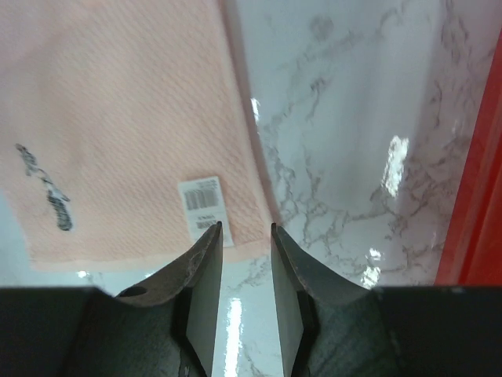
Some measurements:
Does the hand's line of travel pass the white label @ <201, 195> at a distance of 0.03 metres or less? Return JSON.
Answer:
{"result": false}
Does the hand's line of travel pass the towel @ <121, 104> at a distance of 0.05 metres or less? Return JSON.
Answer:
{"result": false}
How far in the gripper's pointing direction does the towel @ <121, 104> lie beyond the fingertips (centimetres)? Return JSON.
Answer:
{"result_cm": 11.1}
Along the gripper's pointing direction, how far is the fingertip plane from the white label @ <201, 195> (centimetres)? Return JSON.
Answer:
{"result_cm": 5.8}
